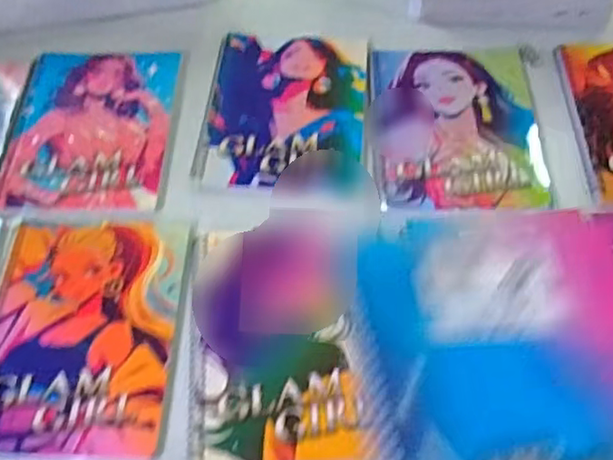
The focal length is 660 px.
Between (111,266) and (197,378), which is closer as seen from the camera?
(197,378)

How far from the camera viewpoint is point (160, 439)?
0.459 meters

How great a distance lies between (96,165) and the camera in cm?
59.2

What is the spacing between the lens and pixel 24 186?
57.9 cm

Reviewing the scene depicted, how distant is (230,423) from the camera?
0.462 m

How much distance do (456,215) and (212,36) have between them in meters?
0.320

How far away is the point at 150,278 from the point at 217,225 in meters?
0.071

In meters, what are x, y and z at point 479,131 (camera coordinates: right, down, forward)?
(0.158, -0.090, 0.606)

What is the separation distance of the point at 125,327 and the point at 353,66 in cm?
33.8

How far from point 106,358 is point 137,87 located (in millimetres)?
285

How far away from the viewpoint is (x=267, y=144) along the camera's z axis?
0.605 m

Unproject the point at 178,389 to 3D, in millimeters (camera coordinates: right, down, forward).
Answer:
(-93, 116, 476)

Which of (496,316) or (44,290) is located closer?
(496,316)

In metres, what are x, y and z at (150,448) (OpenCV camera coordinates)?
(-0.108, 0.153, 0.457)

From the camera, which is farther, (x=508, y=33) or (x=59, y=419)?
(x=508, y=33)

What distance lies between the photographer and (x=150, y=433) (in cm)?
46.2

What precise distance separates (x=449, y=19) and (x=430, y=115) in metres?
0.119

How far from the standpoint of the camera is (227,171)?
589 millimetres

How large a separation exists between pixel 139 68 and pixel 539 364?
506 millimetres

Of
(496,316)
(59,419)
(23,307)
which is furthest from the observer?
(23,307)

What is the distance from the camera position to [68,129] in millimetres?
619

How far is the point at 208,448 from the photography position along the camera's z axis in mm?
452

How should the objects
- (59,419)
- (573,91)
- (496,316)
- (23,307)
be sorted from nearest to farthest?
(496,316) → (59,419) → (23,307) → (573,91)
